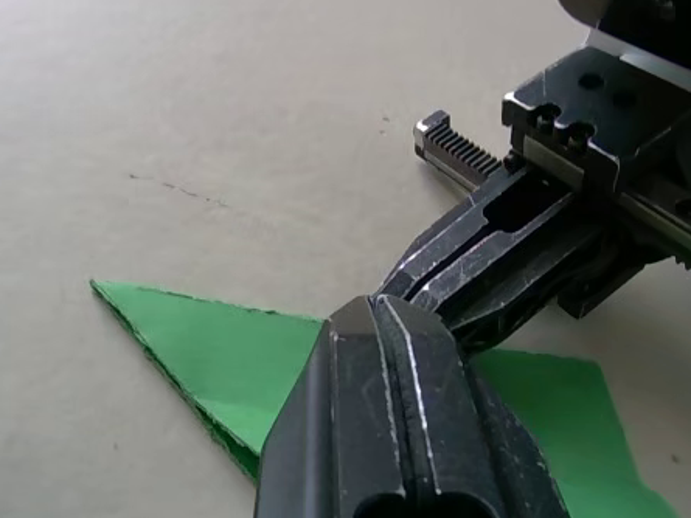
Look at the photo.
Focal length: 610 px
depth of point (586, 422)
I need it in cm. 16.9 cm.
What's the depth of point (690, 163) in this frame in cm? 15.0 cm.
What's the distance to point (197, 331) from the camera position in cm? 14.8 cm.
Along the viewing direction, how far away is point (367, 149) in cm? 21.7 cm.
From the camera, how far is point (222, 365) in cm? 14.3 cm.
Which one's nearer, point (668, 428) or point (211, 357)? Point (211, 357).
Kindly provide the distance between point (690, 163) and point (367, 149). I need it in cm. 10.3 cm.
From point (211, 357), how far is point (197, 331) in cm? 0.8 cm.
